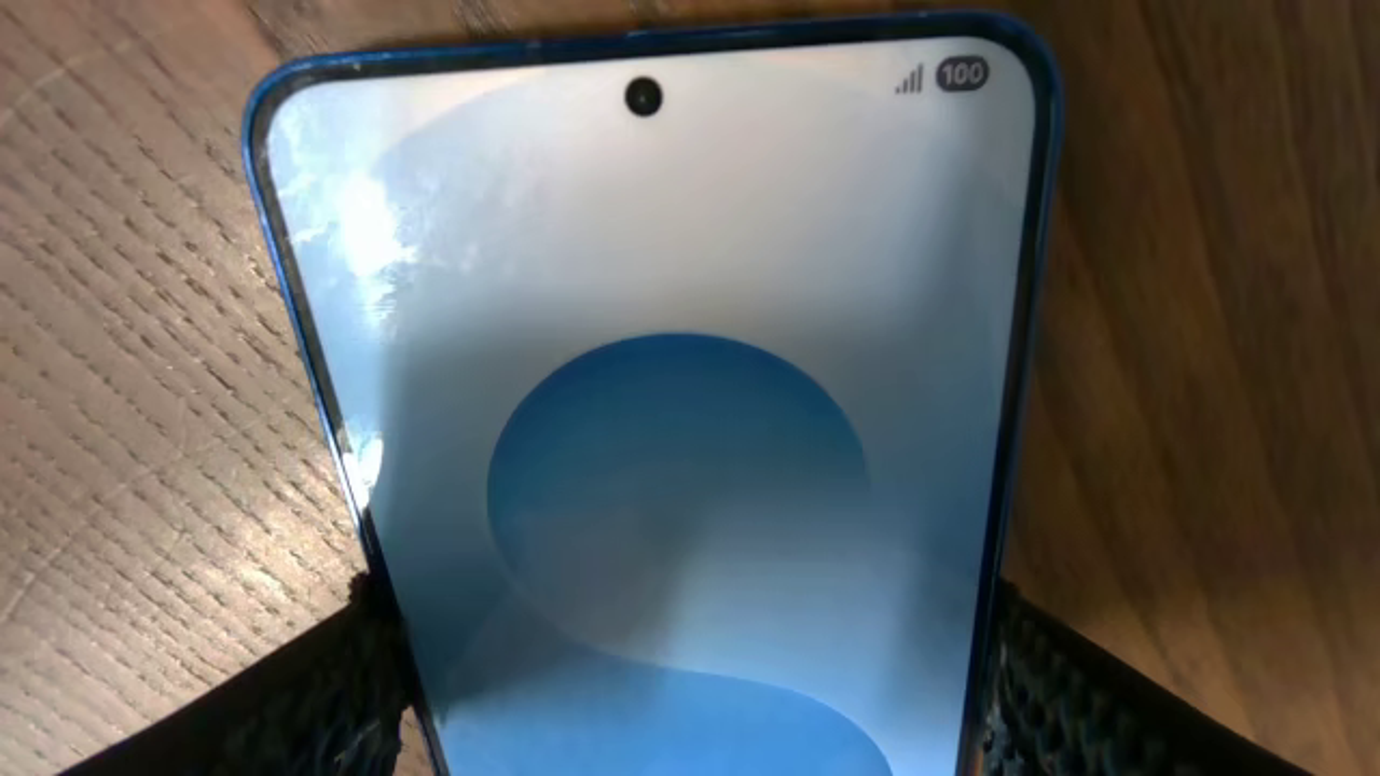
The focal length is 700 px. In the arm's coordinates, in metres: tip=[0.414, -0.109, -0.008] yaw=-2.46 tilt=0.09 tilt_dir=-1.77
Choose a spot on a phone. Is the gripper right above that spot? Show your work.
Phone: at (658, 248)
Spot straight below the gripper: (688, 637)
Offset right in the picture ≈ -0.004 m
Offset up in the picture ≈ 0.054 m
Picture right, in the arm's axes = (cos(yaw), sin(yaw)) = (cos(-2.46), sin(-2.46)) = (-0.777, -0.630)
Picture up, in the arm's axes = (-sin(yaw), cos(yaw)) = (0.630, -0.777)
Move = offset right × picture right + offset up × picture up = -0.004 × (-0.777, -0.630) + 0.054 × (0.630, -0.777) = (0.037, -0.039) m
Target = tip + move = (0.414, -0.109) + (0.037, -0.039) = (0.451, -0.148) m
Distance to move = √(0.037² + (-0.039)²) = 0.054 m
Lined up (within 0.02 m)? 0.054 ≥ 0.02, so no
